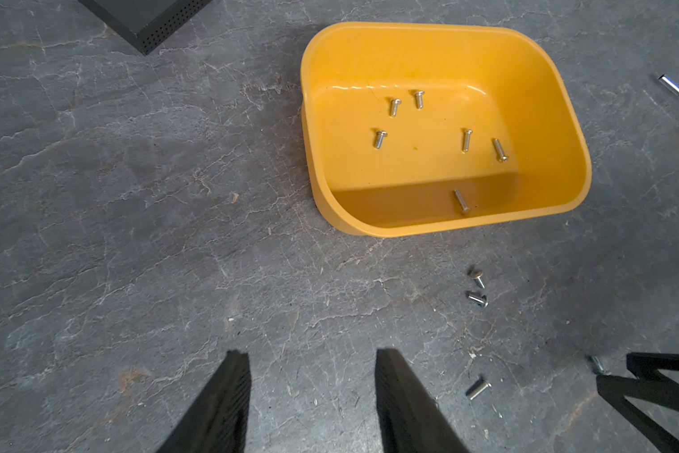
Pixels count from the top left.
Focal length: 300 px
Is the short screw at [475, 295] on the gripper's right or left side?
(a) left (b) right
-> (b)
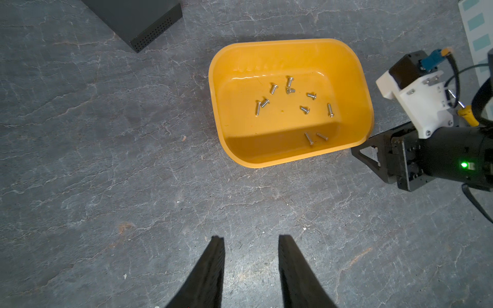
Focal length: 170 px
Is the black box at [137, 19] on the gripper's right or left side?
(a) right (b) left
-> (b)
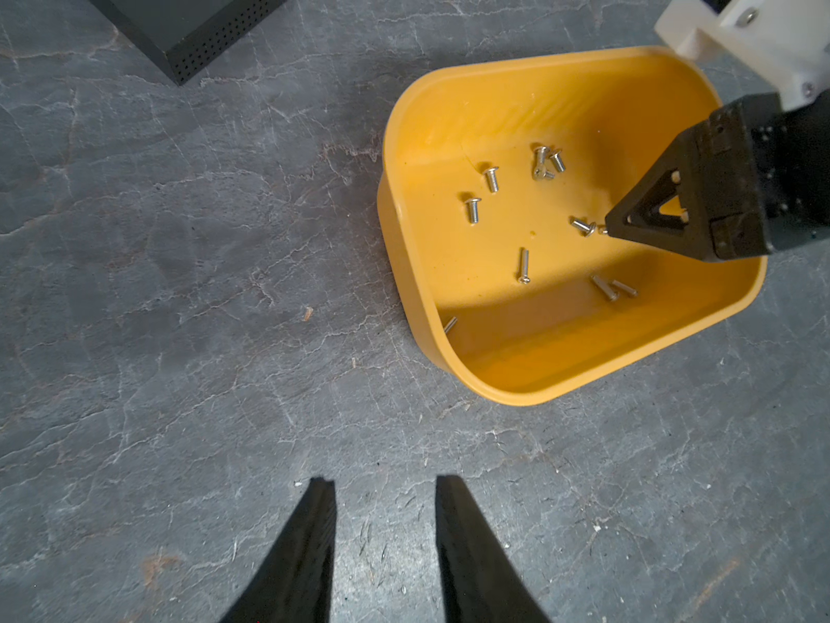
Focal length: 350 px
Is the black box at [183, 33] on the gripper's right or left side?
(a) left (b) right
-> (a)
